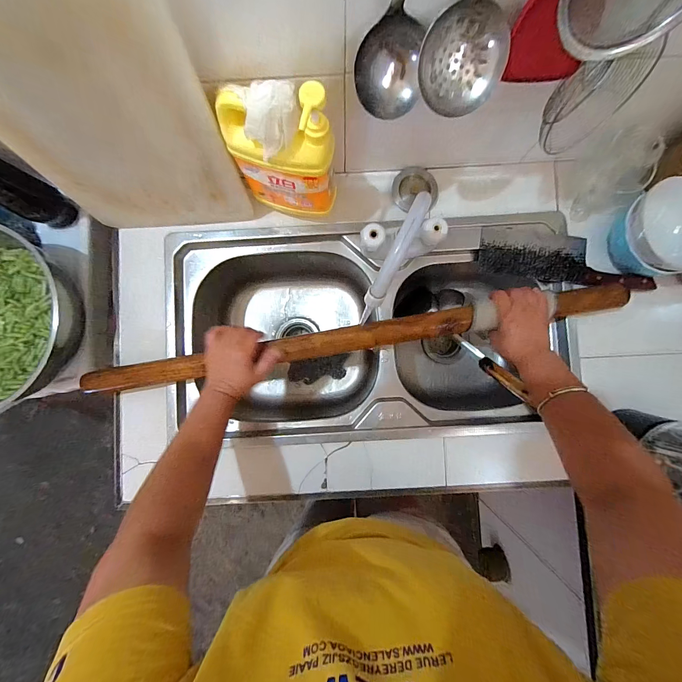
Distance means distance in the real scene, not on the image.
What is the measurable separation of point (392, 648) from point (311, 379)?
1.762 feet

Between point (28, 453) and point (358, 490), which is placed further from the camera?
point (28, 453)

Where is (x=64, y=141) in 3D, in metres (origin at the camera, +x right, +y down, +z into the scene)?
(-0.368, -0.266, 0.415)

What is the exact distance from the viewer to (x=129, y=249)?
1.935ft

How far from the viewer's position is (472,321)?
1.708 ft

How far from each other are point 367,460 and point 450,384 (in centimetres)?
28.3

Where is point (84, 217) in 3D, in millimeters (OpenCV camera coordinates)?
(-503, -242, 611)

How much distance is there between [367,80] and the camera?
353mm

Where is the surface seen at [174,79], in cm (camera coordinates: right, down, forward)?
(-18.4, -28.9, 34.4)

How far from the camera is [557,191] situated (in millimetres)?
581

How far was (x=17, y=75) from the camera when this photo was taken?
0.337 metres

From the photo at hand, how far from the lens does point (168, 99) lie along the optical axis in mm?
362

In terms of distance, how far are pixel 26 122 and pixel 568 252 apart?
2.709 ft

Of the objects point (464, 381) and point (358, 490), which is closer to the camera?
point (358, 490)

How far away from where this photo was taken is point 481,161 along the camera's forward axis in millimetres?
566

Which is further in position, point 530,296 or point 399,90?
point 530,296

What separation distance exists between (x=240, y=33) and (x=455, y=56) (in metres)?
0.240

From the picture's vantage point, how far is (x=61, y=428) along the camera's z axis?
1.433m

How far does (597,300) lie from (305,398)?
0.593m

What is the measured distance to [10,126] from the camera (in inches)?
15.27

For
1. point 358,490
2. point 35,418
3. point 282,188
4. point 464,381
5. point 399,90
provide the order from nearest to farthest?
point 399,90, point 282,188, point 358,490, point 464,381, point 35,418

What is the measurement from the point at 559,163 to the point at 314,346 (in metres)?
0.564

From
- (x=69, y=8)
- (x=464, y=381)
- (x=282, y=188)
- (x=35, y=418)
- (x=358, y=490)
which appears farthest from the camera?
(x=35, y=418)
